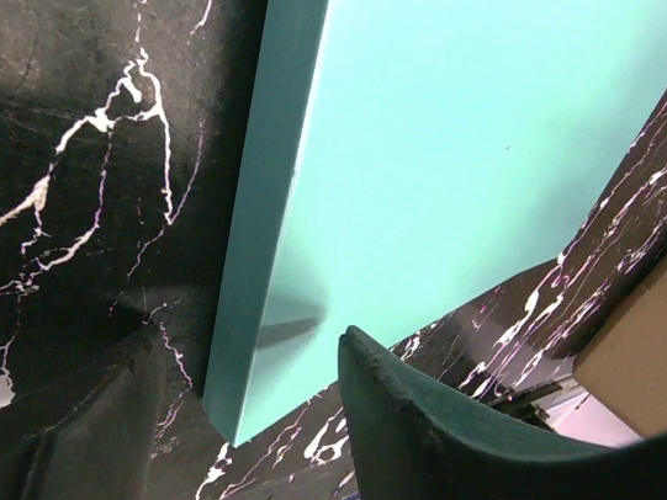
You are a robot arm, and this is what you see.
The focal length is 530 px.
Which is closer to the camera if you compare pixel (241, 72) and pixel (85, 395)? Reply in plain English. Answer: Pixel (85, 395) is in front.
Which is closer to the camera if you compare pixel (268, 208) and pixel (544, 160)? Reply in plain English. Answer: Pixel (268, 208) is in front.
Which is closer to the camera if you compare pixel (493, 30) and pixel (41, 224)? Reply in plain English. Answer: Pixel (41, 224) is in front.
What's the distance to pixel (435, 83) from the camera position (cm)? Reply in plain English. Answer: Roughly 13.3 cm from the viewpoint.
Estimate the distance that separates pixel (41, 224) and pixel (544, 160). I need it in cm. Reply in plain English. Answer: approx 17.9 cm
